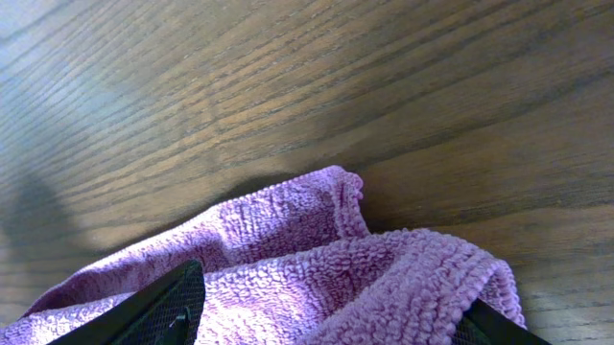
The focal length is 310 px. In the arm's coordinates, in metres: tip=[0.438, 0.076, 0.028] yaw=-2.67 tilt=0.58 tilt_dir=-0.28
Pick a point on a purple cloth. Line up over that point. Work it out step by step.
Purple cloth: pixel (314, 282)
Going straight down, the gripper lands at: (331, 262)
Error right in the image ~ -0.007 m
Error up in the image ~ -0.009 m
Image right, in the arm's axes = (cos(yaw), sin(yaw)) = (cos(-2.67), sin(-2.67)) = (-0.891, -0.454)
Image up, in the arm's axes = (-sin(yaw), cos(yaw)) = (0.454, -0.891)
Move = error right * image right + error up * image up = -0.007 * (-0.891, -0.454) + (-0.009) * (0.454, -0.891) = (0.002, 0.011) m
Target = tip + move = (0.438, 0.076) + (0.002, 0.011) = (0.440, 0.087) m
Distance to move = sqrt(0.002**2 + 0.011**2) = 0.011 m
Lined up before moving (within 0.02 m)? 0.011 < 0.02, so yes
